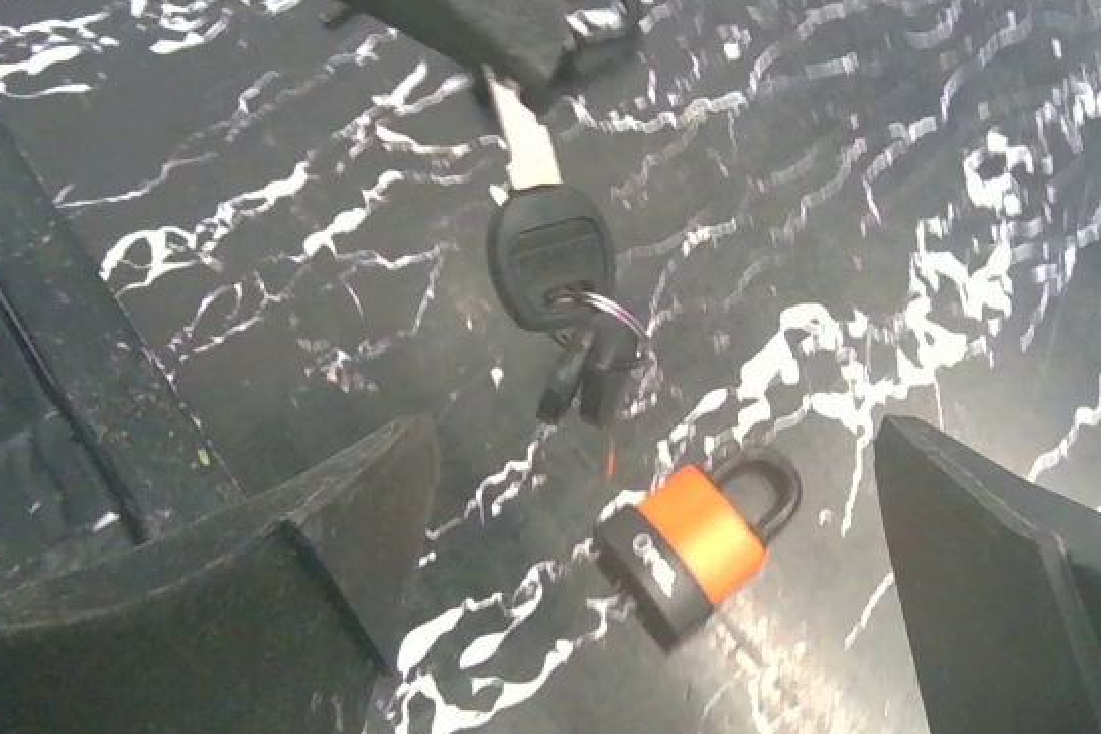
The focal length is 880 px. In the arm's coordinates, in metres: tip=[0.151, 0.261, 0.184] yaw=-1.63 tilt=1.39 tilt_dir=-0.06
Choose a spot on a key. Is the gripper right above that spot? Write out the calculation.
Key: at (549, 236)
Where the gripper would land: (628, 618)
Offset right in the picture ~ -0.011 m
Offset up in the picture ~ 0.023 m
Picture right, in the arm's axes = (cos(yaw), sin(yaw)) = (cos(-1.63), sin(-1.63)) = (-0.059, -0.998)
Picture up, in the arm's axes = (-sin(yaw), cos(yaw)) = (0.998, -0.059)
Move = offset right * picture right + offset up * picture up = -0.011 * (-0.059, -0.998) + 0.023 * (0.998, -0.059) = (0.024, 0.010) m
Target = tip + move = (0.151, 0.261) + (0.024, 0.010) = (0.175, 0.271) m
Distance to move = sqrt(0.024**2 + 0.010**2) = 0.026 m
Lined up (within 0.02 m)? 0.026 >= 0.02, so no
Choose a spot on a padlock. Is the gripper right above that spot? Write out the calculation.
Padlock: at (680, 549)
Where the gripper would land: (628, 618)
Offset right in the picture ~ 0.016 m
Offset up in the picture ~ 0.017 m
Picture right, in the arm's axes = (cos(yaw), sin(yaw)) = (cos(-1.63), sin(-1.63)) = (-0.059, -0.998)
Picture up, in the arm's axes = (-sin(yaw), cos(yaw)) = (0.998, -0.059)
Move = offset right * picture right + offset up * picture up = 0.016 * (-0.059, -0.998) + 0.017 * (0.998, -0.059) = (0.016, -0.017) m
Target = tip + move = (0.151, 0.261) + (0.016, -0.017) = (0.167, 0.244) m
Distance to move = sqrt(0.016**2 + (-0.017)**2) = 0.023 m
Lined up (within 0.02 m)? 0.023 >= 0.02, so no
